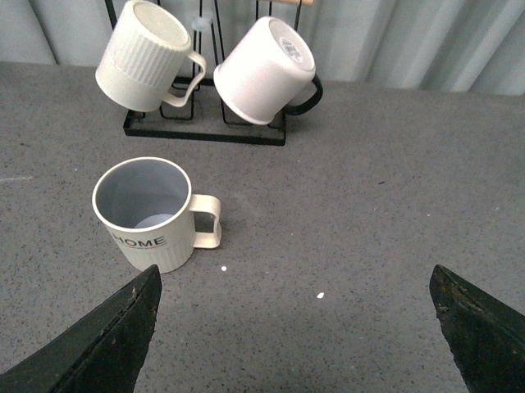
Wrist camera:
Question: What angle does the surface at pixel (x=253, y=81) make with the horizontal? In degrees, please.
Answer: 75 degrees

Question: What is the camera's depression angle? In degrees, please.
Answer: 52 degrees

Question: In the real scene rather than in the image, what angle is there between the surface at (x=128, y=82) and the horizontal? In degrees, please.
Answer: 84 degrees

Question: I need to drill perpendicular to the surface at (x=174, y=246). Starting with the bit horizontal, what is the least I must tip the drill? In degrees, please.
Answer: 2 degrees

